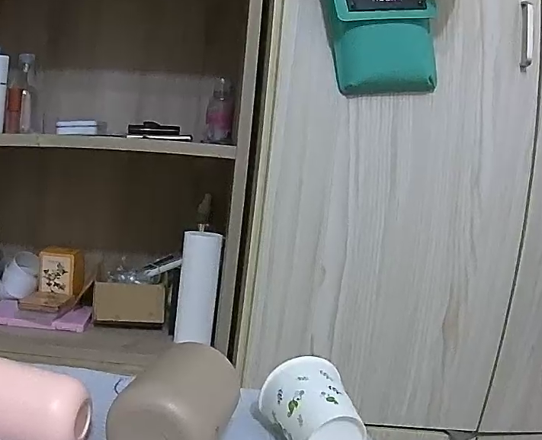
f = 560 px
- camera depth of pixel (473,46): 71.6 cm
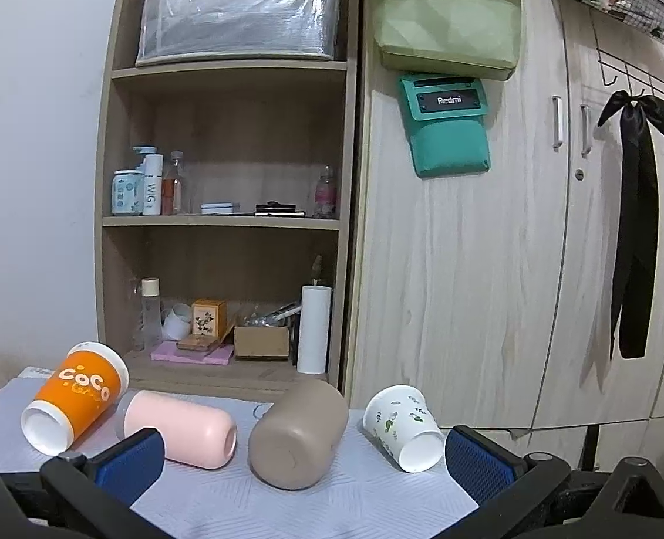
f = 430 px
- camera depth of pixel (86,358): 42.1 cm
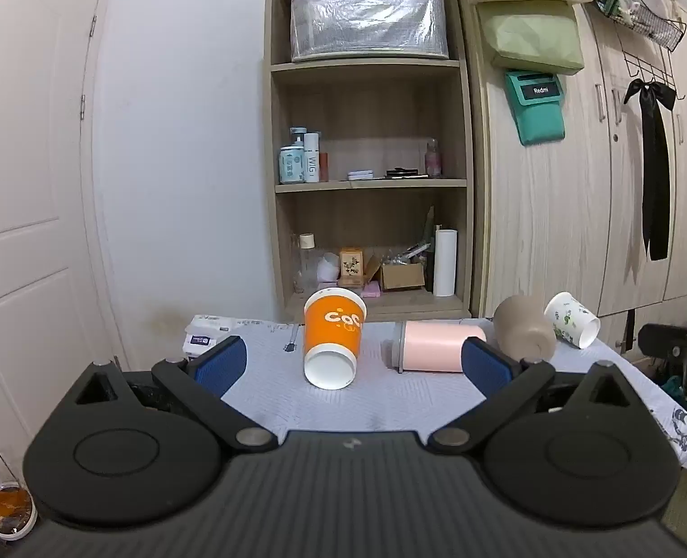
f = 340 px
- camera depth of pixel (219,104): 99.6 cm
